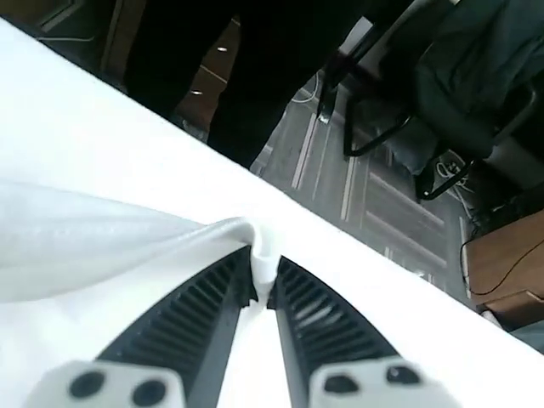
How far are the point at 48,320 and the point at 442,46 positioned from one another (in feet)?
5.928

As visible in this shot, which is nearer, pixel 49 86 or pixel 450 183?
pixel 49 86

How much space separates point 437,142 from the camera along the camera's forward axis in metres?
2.095

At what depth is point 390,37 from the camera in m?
1.836

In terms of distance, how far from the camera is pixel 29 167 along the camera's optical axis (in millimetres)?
260

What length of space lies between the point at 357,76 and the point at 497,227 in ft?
3.507

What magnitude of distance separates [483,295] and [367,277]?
4.836ft

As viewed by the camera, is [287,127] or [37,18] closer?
[37,18]

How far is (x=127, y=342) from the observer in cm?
8.8

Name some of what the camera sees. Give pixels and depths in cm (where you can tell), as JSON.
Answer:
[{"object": "chair", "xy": [441, 76], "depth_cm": 169.3}, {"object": "white shirt", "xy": [102, 246]}]

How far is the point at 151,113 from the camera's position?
335mm

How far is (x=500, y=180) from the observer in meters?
2.158

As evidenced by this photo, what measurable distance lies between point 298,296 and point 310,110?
1.743m

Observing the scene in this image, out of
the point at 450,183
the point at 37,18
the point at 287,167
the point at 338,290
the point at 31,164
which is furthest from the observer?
the point at 450,183

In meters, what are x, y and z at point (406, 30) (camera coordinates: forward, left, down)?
(1.763, -0.577, -0.798)

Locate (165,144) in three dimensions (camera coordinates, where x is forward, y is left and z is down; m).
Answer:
(0.326, 0.098, -0.051)

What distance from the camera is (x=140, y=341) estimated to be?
8.9cm

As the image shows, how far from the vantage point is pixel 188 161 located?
0.329 metres
